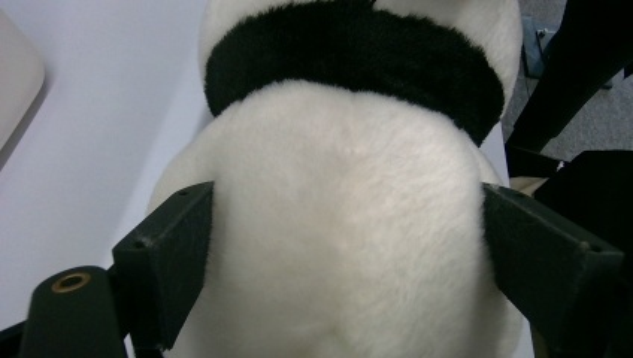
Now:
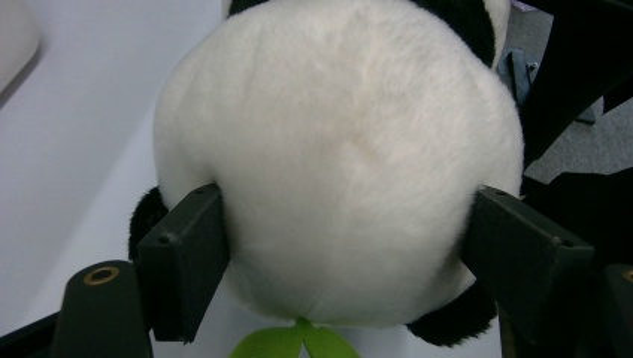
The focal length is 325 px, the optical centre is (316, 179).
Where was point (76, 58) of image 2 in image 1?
[82, 86]
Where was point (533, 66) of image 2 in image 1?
[543, 32]
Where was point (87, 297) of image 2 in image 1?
on the gripper
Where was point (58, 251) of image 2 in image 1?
hidden
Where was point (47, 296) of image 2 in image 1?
hidden
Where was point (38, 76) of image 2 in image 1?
[47, 109]
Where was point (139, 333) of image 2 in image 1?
on the gripper
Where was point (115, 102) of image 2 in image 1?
[125, 128]
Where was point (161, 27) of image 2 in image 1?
[162, 44]
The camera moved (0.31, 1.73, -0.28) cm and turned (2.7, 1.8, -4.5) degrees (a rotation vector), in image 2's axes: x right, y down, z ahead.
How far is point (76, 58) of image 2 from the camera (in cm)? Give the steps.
In image 1: (82, 86)
Lens distortion: small
Without the rotation = (82, 86) rotated by (-2.7, -1.8, 4.5) degrees = (77, 82)
Shift in y = 82 − 58 = 24 px
Pixels from centre = 82 − 179 = -97 px
Depth = (focal length × move down − pixels from centre × move ahead) ÷ shift = (325 × 1.73 − (-97) × (-0.28)) ÷ 24 = (562.25 − 27.16) ÷ 24 = 535.09 ÷ 24 = 22.3 cm
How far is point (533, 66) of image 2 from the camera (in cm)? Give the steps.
In image 1: (543, 32)
Lens distortion: small
Without the rotation = (543, 32) rotated by (-2.7, -1.8, 4.5) degrees = (534, 70)
Shift in y = 70 − 66 = 4 px, too small to triangulate
Depth ≈ 127.7 cm
